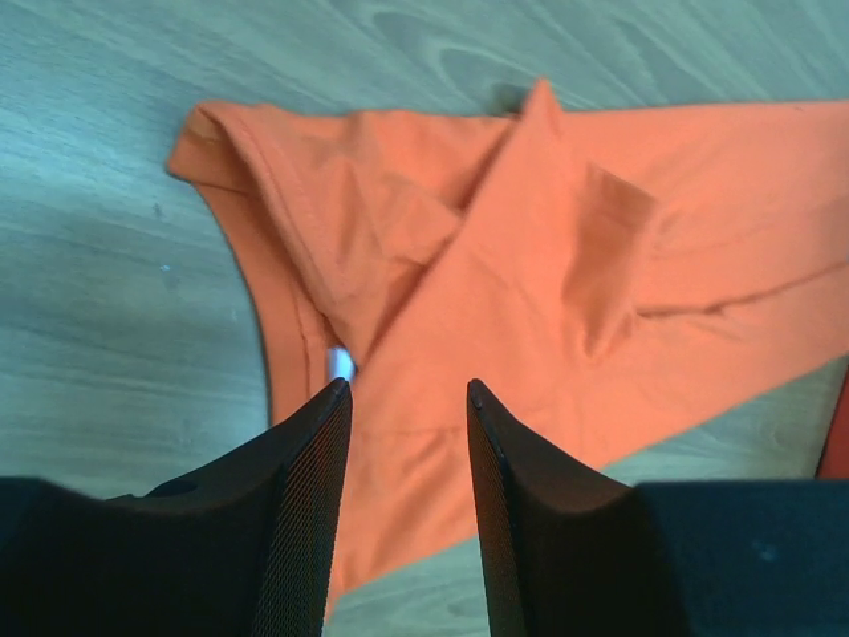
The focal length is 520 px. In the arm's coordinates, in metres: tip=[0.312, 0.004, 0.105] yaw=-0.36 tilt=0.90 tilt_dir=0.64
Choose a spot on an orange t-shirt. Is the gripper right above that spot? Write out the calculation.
Orange t-shirt: pixel (634, 271)
Going straight down, the gripper lands at: (297, 342)
Error right in the picture ≈ 0.186 m
Error up in the picture ≈ 0.025 m
Picture right, in the arm's axes = (cos(yaw), sin(yaw)) = (cos(-0.36), sin(-0.36)) = (0.936, -0.352)
Picture up, in the arm's axes = (-sin(yaw), cos(yaw)) = (0.352, 0.936)
Move = error right × picture right + error up × picture up = 0.186 × (0.936, -0.352) + 0.025 × (0.352, 0.936) = (0.183, -0.042) m
Goal = tip + move = (0.312, 0.004) + (0.183, -0.042) = (0.495, -0.038) m
Length of the move = √(0.183² + (-0.042)²) = 0.188 m
Lined up (within 0.02 m)? 0.188 ≥ 0.02, so no
